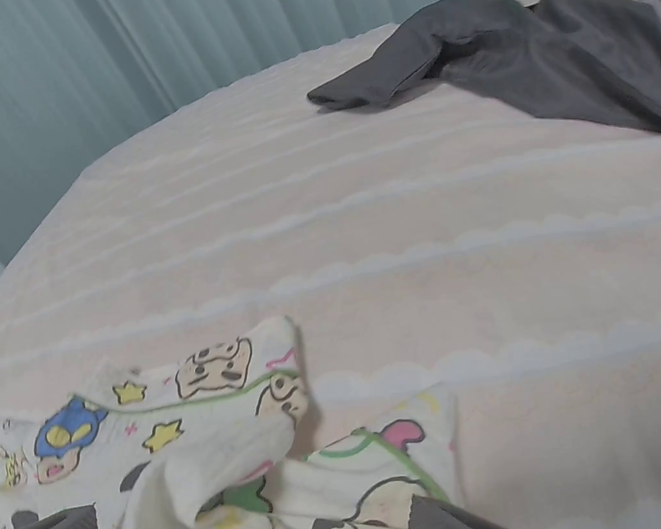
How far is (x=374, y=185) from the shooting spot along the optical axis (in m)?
0.278

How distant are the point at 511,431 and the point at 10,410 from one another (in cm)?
38.9

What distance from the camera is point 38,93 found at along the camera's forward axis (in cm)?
115.5

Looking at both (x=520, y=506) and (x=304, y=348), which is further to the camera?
(x=304, y=348)

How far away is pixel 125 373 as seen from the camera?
0.614 ft

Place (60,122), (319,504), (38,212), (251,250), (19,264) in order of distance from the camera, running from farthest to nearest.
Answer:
(38,212) > (60,122) > (19,264) > (251,250) > (319,504)

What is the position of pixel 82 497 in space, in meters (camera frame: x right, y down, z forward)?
(-0.103, 0.097, 0.092)

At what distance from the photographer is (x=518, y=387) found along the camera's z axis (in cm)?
13.2

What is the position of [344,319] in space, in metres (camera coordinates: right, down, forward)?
(0.008, 0.030, 0.184)

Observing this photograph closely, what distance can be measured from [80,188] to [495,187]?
104.3 centimetres

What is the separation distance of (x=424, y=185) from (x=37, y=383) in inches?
14.98

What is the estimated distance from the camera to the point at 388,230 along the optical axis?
231mm

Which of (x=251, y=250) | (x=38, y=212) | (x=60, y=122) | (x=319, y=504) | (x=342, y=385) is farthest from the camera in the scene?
(x=38, y=212)

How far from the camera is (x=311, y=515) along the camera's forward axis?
9.2cm

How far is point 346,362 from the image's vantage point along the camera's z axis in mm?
162

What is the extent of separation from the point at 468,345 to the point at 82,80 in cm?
177.8

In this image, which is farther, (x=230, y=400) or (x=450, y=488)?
(x=230, y=400)

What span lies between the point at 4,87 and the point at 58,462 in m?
1.961

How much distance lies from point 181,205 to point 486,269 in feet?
1.112

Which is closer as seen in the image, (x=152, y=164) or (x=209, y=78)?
(x=152, y=164)

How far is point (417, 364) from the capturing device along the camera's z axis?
152 millimetres

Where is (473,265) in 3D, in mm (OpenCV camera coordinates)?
(81, -2, 189)

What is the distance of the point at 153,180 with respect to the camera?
0.525m
